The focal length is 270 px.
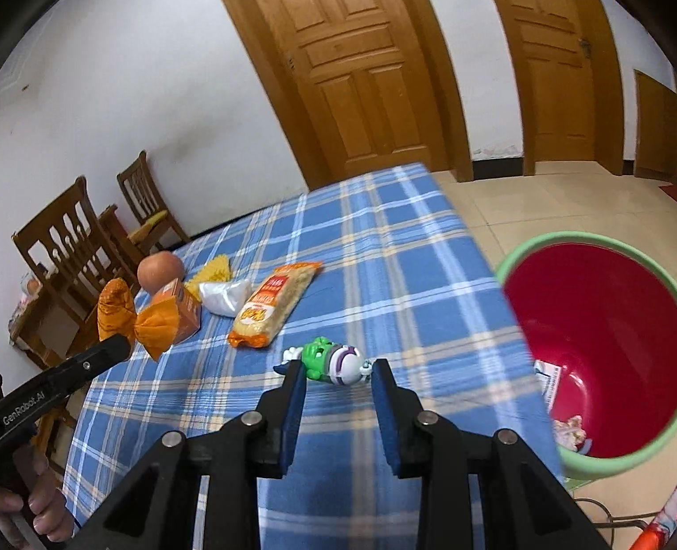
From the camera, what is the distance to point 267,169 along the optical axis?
4.956 feet

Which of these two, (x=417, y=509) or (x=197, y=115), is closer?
(x=417, y=509)

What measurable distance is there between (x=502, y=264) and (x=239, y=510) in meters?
0.258

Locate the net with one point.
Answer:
(133, 319)

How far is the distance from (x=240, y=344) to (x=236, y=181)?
159.8 cm

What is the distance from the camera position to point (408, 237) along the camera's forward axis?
10.10 inches

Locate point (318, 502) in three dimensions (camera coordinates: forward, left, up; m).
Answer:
(0.112, 0.011, -0.125)

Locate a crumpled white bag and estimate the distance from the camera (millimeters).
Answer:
(226, 297), 243 millimeters

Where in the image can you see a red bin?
[602,337]

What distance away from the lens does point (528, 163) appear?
1.249 m

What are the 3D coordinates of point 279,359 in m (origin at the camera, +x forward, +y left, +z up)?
(0.201, 0.046, -0.065)

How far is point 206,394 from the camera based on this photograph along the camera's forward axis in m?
0.196

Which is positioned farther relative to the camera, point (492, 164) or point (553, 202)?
point (492, 164)

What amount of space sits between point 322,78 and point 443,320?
5.447 ft

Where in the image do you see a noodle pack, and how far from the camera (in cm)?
[274,306], 22.0 cm

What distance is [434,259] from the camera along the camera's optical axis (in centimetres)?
22.2

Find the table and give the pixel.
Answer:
(381,239)

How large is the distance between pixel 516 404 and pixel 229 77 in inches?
66.24

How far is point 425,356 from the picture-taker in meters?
0.162

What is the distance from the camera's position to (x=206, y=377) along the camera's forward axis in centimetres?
21.1

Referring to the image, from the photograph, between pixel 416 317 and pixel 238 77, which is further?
pixel 238 77

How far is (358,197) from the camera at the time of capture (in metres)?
0.350
